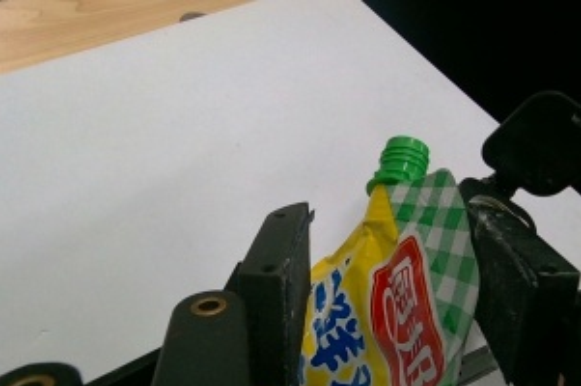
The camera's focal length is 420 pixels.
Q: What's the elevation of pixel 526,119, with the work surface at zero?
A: 13.5 centimetres
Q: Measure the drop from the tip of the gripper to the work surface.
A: 18.2 centimetres
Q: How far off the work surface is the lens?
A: 26.4 centimetres
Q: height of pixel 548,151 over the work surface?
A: 12.5 centimetres
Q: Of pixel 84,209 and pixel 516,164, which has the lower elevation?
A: Pixel 84,209
